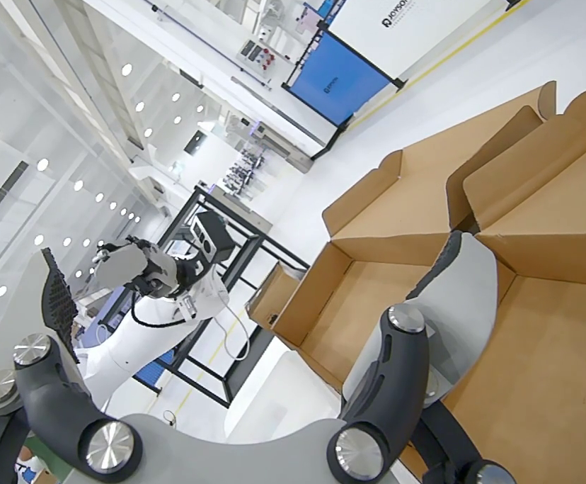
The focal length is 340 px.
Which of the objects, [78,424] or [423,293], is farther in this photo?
[423,293]

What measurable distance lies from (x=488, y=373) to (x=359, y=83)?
4450 millimetres

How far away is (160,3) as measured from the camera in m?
2.646

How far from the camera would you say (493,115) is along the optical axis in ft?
1.679

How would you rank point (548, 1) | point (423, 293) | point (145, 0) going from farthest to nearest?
point (145, 0)
point (548, 1)
point (423, 293)

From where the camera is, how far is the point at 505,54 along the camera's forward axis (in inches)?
87.51

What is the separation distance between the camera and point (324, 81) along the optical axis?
4.372 metres

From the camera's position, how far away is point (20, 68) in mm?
2880

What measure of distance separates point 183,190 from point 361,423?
5.042 metres

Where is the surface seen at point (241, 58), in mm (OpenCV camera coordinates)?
(-547, -1868, 3308)

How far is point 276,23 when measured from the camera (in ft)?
15.570

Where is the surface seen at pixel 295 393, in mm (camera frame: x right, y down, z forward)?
(-2, 207, 477)

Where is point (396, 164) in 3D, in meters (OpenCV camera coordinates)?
(0.213, -0.163, 0.739)

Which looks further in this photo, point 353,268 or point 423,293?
point 353,268

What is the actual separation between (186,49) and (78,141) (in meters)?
2.408

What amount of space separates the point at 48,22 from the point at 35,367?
13.590 ft

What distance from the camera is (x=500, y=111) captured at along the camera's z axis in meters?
0.501

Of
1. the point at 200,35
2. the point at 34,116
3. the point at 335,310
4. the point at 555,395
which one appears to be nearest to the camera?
the point at 555,395

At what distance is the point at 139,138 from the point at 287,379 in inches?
200.19

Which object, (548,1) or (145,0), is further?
(145,0)

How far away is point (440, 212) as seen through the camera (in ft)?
1.518

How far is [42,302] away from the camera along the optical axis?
87mm

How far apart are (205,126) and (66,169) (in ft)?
6.759
